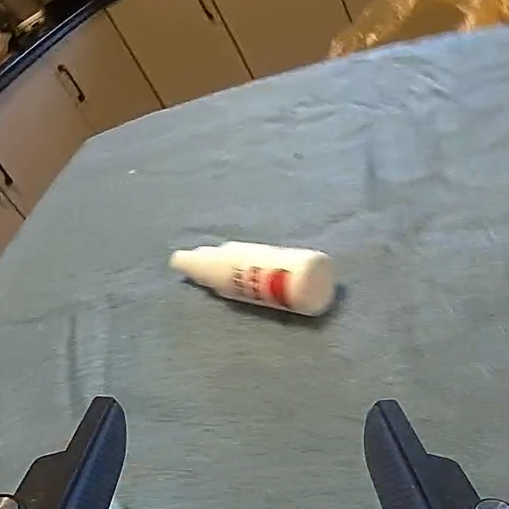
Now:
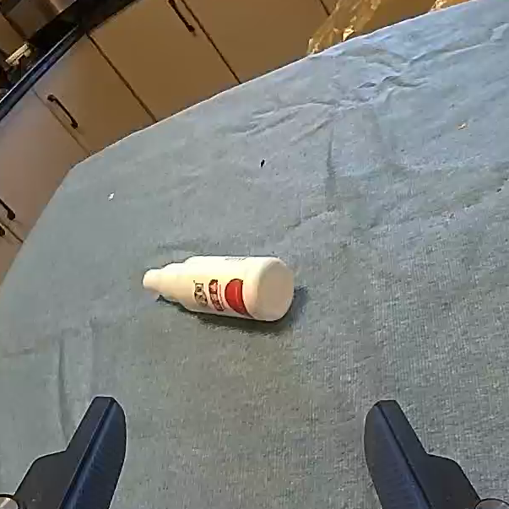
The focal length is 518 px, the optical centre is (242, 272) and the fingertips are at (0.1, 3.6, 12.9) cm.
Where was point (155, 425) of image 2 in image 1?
[179, 410]
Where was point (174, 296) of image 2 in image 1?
[206, 280]
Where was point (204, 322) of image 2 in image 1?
[233, 309]
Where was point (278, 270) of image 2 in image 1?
[323, 265]
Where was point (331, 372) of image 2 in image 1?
[373, 372]
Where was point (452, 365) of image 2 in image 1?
[494, 377]
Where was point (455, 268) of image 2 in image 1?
[499, 282]
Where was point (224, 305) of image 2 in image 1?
[264, 294]
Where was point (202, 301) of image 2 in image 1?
[238, 288]
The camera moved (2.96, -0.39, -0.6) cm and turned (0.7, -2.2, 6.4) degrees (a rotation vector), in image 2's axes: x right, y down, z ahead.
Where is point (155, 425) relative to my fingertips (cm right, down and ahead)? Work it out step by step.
Match in image 1: (179, 410)
Lens distortion: small
With the camera's turn undone = (179, 410) rotated by (-0.7, 2.2, -6.4) degrees = (215, 421)
Shift in x = 215 - 155 = 60 px
Pixels from centre = 215 - 242 = -27 px
Depth = (focal length × move right - pixels from centre × move ahead) / shift = (518 × 2.96 - (-27) × (-0.6)) / 60 = (1533.28 - 16.2) / 60 = 1517.08 / 60 = 25.3 cm
Right of the camera ≈ -4.4 cm
Down from the camera ≈ 7.7 cm
From the fingertips = (right, down, depth) - fingertips = (-4.4, 7.7, 25.3) - (0.1, 3.6, 12.9) = (-4.5, 4.1, 12.4) cm
Would the fingertips close on that exact spot? no
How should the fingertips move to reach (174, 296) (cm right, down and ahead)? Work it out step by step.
Match in image 1: (206, 280)
Lens distortion: small
With the camera's turn undone = (206, 280) rotated by (-0.7, 2.2, -6.4) degrees = (227, 289)
Shift in x = 227 - 174 = 53 px
Pixels from centre = 227 - 242 = -15 px
Depth = (focal length × move right - pixels from centre × move ahead) / shift = (518 × 2.96 - (-15) × (-0.6)) / 53 = (1533.28 - 9) / 53 = 1524.28 / 53 = 28.8 cm
Right of the camera = (x - centre x) × depth / focal length = (174 - 242) × 28.8 / 518 = -3.8 cm
Down from the camera = (y - centre y) × depth / focal length = (296 - 272) × 28.8 / 518 = 1.3 cm
From the fingertips = (right, down, depth) - fingertips = (-3.8, 1.3, 28.8) - (0.1, 3.6, 12.9) = (-3.9, -2.3, 15.9) cm
Would the fingertips close on that exact spot? no
